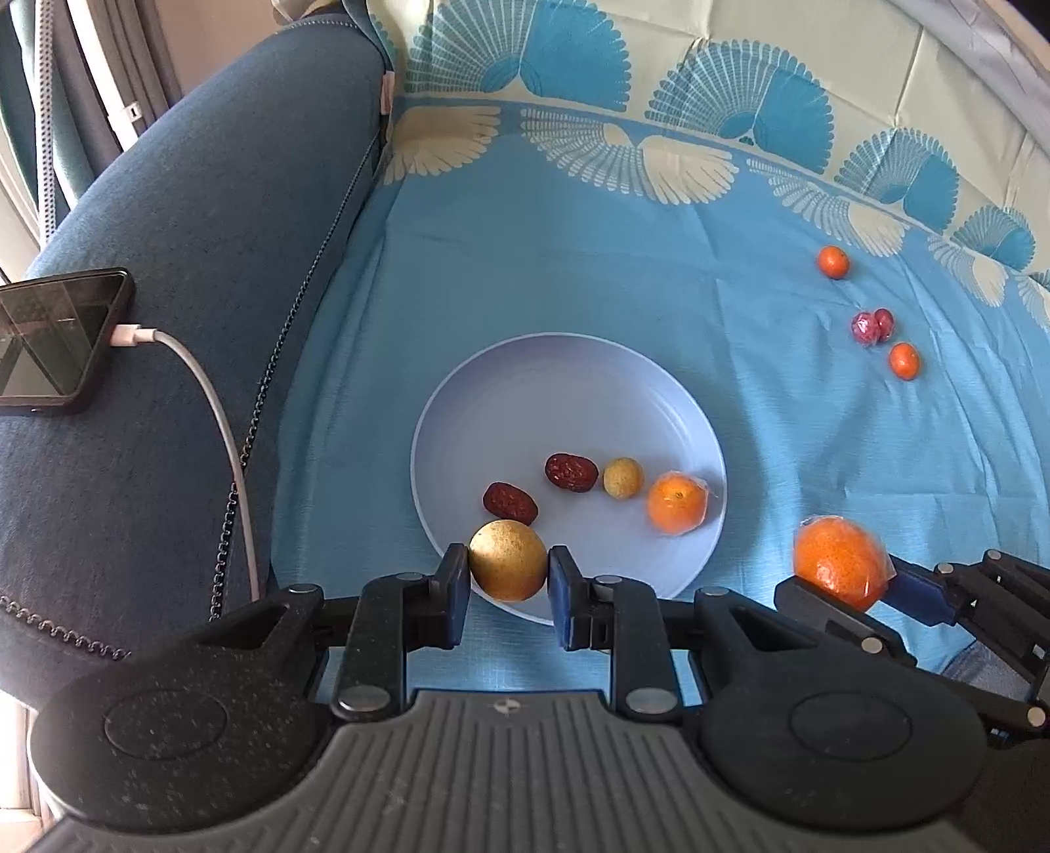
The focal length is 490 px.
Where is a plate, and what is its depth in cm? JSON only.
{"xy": [530, 398], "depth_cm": 32.8}
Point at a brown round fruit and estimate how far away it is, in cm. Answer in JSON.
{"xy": [508, 555], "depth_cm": 13.8}
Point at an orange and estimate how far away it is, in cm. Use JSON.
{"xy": [676, 502], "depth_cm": 27.3}
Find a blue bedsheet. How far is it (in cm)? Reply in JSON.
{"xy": [501, 244], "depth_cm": 41.1}
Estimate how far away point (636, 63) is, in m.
0.434
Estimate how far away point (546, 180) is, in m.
0.465
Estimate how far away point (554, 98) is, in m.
0.478
